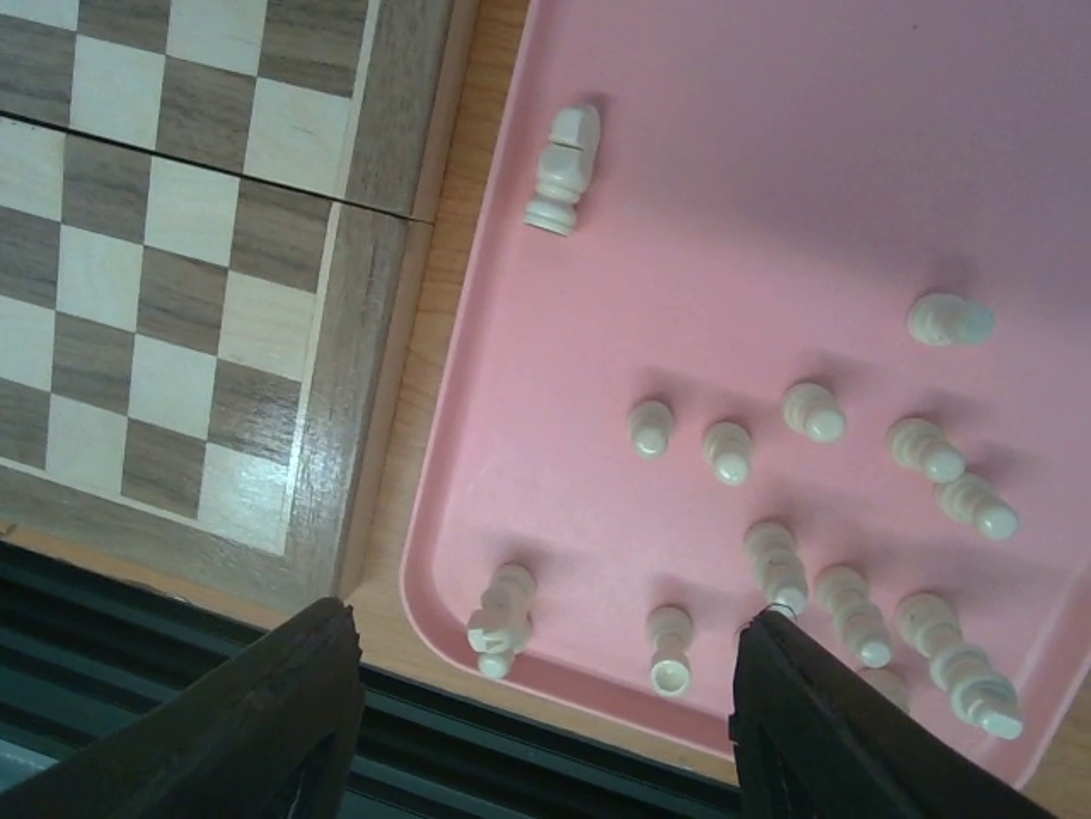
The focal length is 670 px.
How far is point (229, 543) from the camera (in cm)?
23.3
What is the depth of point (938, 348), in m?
0.20
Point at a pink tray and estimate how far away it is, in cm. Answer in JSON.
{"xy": [815, 162], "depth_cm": 19.9}
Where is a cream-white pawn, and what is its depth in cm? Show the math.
Location: (917, 444)
Edge pixels: (909, 468), (944, 433)
Size in pixels = √((944 - 909)² + (468 - 433)²) = 49 px
Physical size ≈ 1.4 cm
Depth = focal length × physical size / size in pixels = 670 × 1.4 / 49 = 19.1 cm
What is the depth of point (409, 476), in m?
0.24
